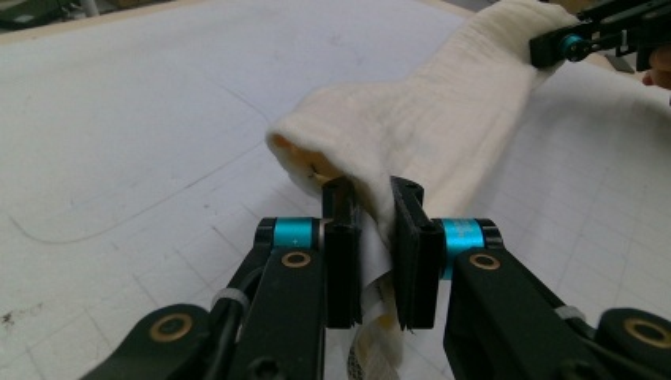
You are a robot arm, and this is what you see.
Query: Which of the spot at (625, 48) or the spot at (597, 311) is the shorter distance from the camera?
Result: spot at (597, 311)
Query: How much distance separates the camera from the spot at (125, 263) (mm)?
Result: 153
Query: The spot at (497, 22) vs the spot at (157, 235): is the first one farther from the camera? (yes/no)
Result: yes
Query: For this image, determine the depth of the spot at (534, 214). Give it in mm.
Result: 201
Query: What's the range from the camera to the spot at (119, 97) (mm)?
Result: 240
